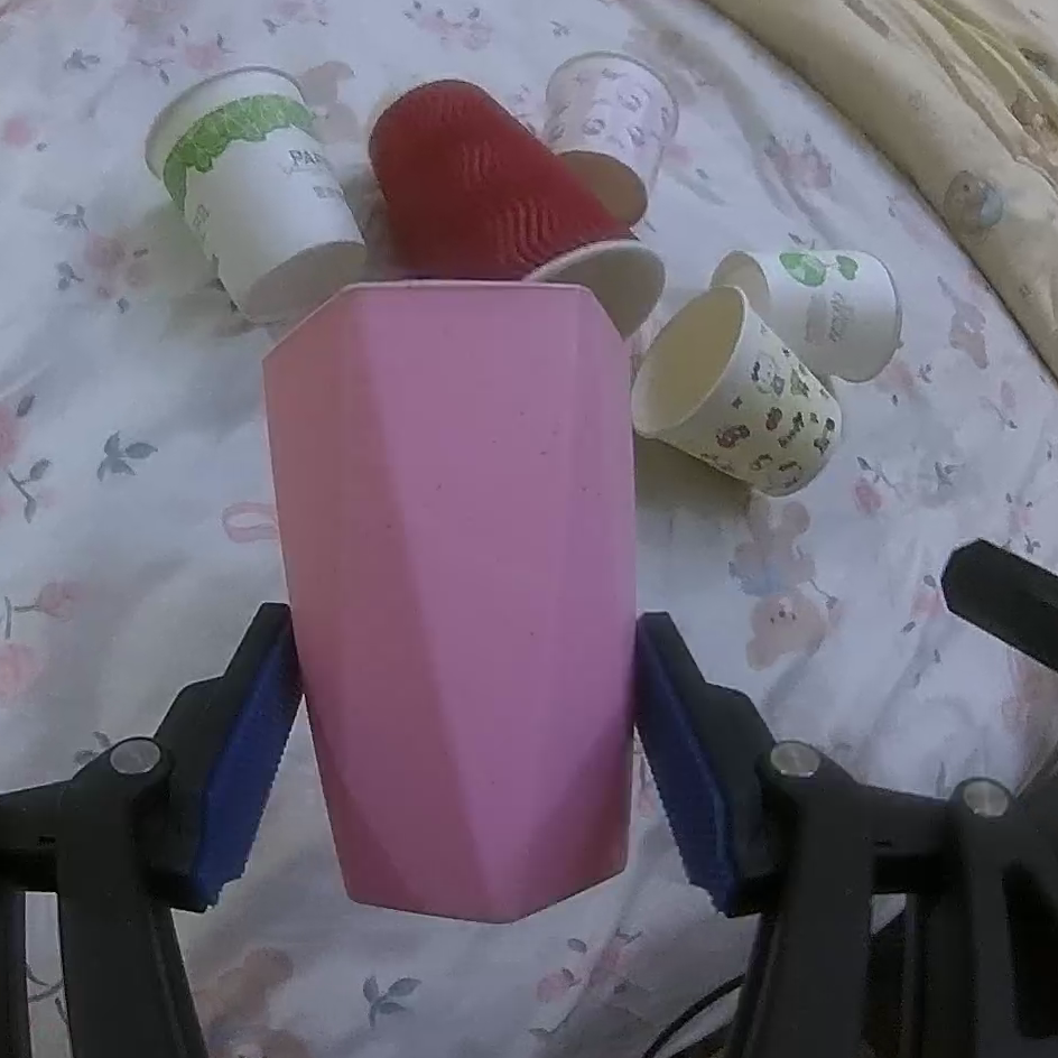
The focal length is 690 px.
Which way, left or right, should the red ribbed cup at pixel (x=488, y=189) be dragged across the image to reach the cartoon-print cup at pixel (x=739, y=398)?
right
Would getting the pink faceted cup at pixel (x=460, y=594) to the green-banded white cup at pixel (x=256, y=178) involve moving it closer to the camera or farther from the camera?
farther
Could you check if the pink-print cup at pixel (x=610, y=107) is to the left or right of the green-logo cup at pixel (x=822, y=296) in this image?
left
